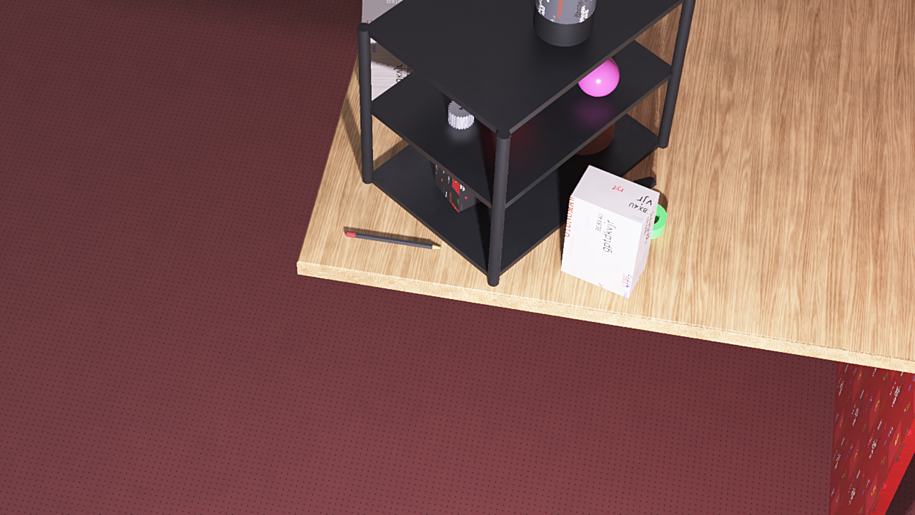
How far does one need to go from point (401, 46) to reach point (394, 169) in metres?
0.299

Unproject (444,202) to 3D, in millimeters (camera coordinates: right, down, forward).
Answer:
(-18, -76, 2379)

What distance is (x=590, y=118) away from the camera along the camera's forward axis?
7.487ft

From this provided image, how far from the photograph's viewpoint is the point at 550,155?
224.2cm

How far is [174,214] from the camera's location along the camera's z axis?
3.324 metres

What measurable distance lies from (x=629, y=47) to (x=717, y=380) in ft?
3.131

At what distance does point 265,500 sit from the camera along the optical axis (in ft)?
9.714

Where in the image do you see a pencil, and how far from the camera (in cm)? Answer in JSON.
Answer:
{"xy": [391, 240], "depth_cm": 234.2}

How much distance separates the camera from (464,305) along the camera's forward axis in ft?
10.548

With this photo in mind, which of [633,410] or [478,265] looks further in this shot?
[633,410]

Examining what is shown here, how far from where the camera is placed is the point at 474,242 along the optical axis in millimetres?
2340

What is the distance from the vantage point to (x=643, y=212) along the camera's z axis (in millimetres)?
2184

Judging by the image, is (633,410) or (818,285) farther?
(633,410)

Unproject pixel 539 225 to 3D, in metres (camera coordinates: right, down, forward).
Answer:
(0.113, -0.044, 2.360)

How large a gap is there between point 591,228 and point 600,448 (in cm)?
89.9

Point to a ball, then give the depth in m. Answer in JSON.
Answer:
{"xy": [601, 79], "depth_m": 2.263}

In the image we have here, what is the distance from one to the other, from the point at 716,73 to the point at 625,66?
0.864 ft

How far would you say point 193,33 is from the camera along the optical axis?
3.611m

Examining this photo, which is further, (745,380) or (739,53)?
(745,380)
